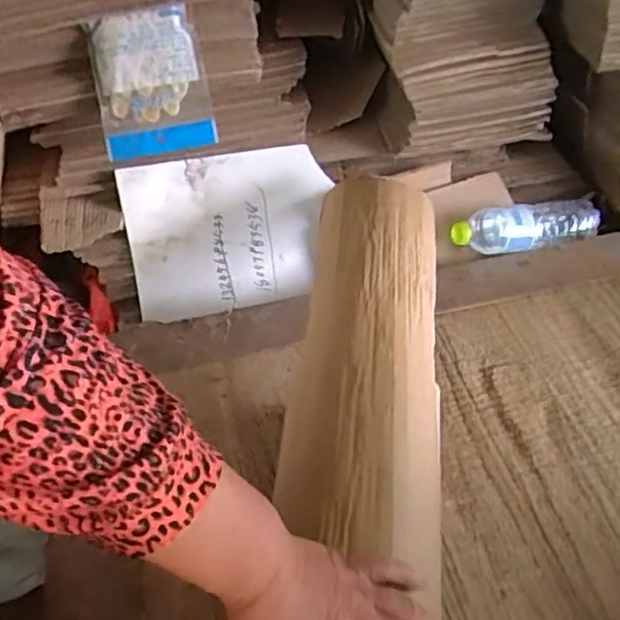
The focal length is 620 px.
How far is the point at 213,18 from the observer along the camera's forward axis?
76.3cm

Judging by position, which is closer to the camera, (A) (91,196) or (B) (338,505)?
(B) (338,505)

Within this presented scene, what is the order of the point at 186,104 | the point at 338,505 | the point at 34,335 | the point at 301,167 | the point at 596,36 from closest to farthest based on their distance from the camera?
1. the point at 34,335
2. the point at 338,505
3. the point at 596,36
4. the point at 186,104
5. the point at 301,167

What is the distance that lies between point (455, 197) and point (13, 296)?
2.352 feet

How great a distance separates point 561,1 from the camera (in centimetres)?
72.8

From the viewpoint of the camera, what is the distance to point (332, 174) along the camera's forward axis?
2.902ft

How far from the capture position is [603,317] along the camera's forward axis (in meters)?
0.762

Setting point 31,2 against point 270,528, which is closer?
point 270,528

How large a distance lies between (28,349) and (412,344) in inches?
16.57

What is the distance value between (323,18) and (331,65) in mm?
63

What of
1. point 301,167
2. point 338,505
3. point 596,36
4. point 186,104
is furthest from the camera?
point 301,167

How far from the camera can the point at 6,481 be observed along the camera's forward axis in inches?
12.25

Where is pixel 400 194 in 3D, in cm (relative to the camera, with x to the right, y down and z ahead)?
(11.0, -14.1, 75.4)

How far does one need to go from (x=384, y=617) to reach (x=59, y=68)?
72.8cm

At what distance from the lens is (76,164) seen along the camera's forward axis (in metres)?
0.844

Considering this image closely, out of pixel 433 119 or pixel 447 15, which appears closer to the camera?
pixel 447 15

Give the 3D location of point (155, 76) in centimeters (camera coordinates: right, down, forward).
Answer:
(-19.2, -29.1, 76.8)

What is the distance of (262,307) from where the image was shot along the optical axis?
817 millimetres

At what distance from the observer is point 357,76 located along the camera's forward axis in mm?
880

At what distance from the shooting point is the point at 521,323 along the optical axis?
0.774m

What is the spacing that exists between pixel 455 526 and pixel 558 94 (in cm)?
55.9

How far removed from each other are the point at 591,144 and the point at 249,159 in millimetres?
467

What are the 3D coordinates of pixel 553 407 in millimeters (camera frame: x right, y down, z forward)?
(270, 109, 684)
